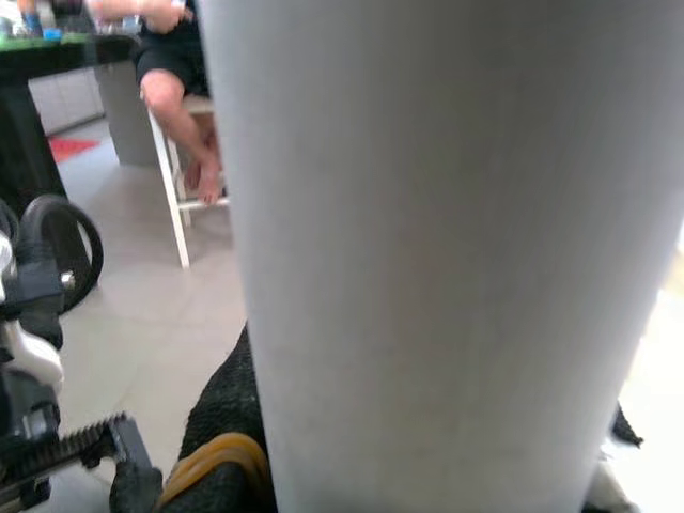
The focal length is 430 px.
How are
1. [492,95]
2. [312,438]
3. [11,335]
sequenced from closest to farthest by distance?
[492,95] → [312,438] → [11,335]

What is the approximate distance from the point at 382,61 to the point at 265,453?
5.8cm

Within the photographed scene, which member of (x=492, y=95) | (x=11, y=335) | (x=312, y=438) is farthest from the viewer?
(x=11, y=335)

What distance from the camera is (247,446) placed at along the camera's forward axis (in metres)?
0.065

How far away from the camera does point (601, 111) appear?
41 millimetres

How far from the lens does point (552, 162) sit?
0.139 feet

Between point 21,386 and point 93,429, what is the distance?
3.7 centimetres

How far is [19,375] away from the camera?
7.64 inches

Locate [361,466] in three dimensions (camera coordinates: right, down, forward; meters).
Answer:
(0.002, 0.031, 0.061)

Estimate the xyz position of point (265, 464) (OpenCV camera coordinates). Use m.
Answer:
(-0.012, 0.033, 0.067)

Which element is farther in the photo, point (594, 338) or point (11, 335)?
point (11, 335)

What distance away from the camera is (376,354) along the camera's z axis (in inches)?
2.07

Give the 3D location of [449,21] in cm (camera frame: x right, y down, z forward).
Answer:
(0.9, -2.0, 3.9)

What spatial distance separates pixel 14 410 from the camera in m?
0.181

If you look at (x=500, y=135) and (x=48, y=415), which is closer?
(x=500, y=135)

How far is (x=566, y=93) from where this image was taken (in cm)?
4.0

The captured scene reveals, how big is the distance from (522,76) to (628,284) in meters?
0.028

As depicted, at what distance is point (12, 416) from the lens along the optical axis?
18.0 cm

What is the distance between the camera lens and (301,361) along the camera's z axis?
0.186 feet

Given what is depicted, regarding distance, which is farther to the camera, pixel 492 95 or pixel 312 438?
pixel 312 438

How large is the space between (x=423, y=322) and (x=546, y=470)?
0.031m

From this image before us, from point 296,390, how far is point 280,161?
31 millimetres

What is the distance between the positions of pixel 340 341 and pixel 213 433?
0.027 m
